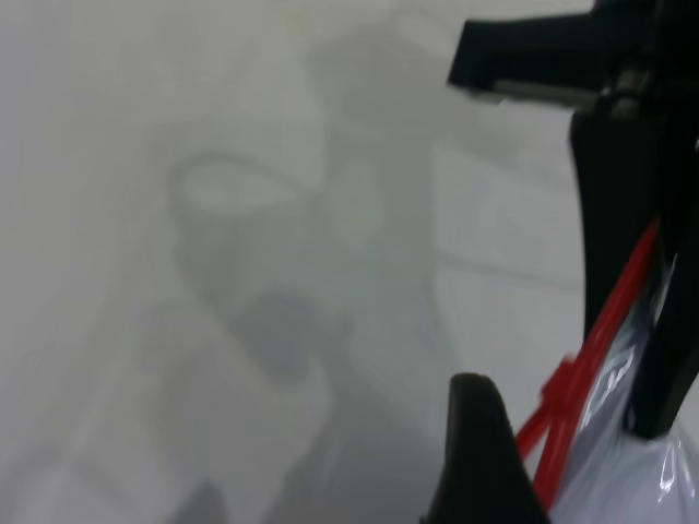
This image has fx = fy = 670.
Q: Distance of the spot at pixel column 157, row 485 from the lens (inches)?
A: 9.4in.
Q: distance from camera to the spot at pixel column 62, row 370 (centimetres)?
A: 24.7cm.
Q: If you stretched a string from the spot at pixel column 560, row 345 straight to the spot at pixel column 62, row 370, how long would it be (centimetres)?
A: 23.0cm.
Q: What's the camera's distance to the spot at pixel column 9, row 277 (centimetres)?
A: 25.0cm.
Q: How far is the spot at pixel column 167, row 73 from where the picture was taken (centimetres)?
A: 31.5cm.
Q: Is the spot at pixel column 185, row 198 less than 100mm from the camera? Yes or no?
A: No.
